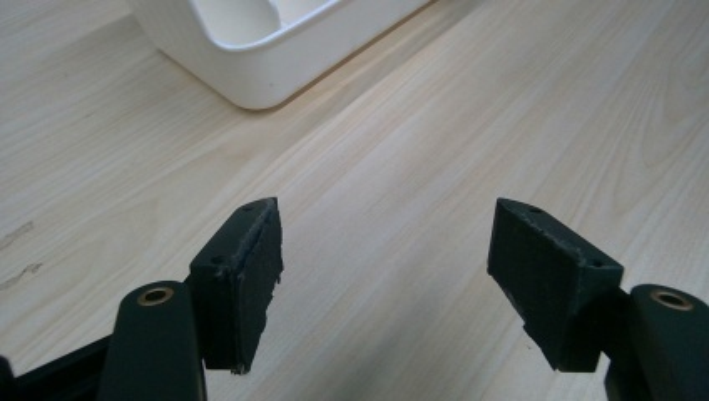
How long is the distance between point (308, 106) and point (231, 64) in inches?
2.19

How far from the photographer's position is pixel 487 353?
14.6 centimetres

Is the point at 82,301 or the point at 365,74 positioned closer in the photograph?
the point at 82,301

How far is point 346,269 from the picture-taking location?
16.7cm

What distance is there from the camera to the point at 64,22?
288 millimetres

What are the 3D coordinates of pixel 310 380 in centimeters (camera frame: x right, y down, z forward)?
(-1.8, 7.1, 14.3)

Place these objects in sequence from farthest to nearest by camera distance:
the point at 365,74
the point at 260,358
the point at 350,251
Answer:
the point at 365,74, the point at 350,251, the point at 260,358

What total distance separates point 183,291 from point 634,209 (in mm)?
207

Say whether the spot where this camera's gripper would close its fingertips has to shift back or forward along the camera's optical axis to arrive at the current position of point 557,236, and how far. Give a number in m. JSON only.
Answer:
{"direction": "back", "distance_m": 0.035}

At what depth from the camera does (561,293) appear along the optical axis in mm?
74

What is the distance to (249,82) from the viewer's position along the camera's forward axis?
0.195m

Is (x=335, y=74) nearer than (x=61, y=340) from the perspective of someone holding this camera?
No

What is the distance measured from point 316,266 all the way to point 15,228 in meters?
0.158

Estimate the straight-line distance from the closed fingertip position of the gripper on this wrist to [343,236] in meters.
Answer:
0.066

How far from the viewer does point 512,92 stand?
0.229 m

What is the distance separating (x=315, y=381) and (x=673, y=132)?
23.7cm

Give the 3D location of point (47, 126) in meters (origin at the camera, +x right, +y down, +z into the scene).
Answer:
(-0.192, -0.047, 0.225)

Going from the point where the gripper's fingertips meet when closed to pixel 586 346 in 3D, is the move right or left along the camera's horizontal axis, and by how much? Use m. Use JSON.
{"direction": "right", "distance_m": 0.037}

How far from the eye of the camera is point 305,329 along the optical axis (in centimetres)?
15.3

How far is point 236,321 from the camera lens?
0.217 ft

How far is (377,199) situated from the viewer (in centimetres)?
18.8

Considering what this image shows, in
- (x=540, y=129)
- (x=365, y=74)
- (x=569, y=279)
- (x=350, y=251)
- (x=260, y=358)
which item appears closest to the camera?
(x=569, y=279)

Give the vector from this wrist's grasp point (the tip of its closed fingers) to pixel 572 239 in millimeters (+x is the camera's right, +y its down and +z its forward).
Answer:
(37, 1, -36)

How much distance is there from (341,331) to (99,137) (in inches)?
7.39

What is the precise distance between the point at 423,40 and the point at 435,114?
0.075m

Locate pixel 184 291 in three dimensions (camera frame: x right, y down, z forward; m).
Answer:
(-0.031, 0.016, 0.065)

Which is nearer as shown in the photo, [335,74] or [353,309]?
[353,309]
